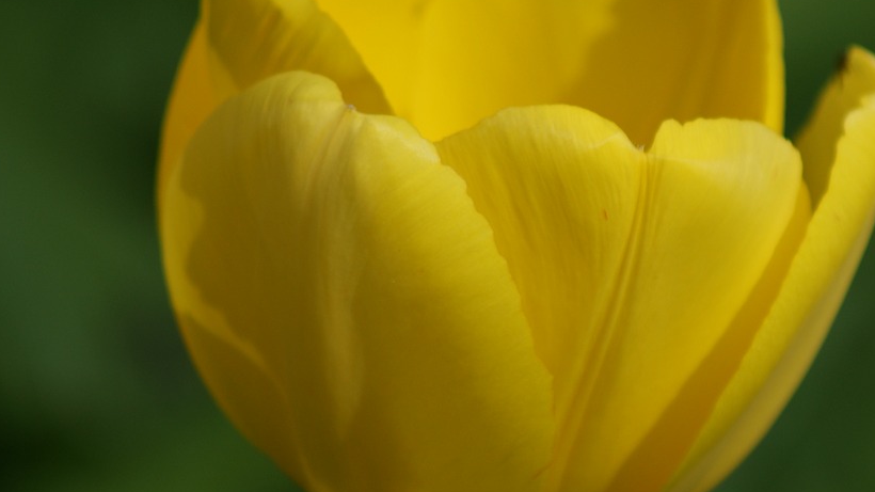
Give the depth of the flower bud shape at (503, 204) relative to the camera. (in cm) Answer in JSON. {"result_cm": 17.9}
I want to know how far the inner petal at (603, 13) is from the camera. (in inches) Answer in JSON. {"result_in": 8.8}
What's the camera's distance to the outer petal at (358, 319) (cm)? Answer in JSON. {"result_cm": 17.7}
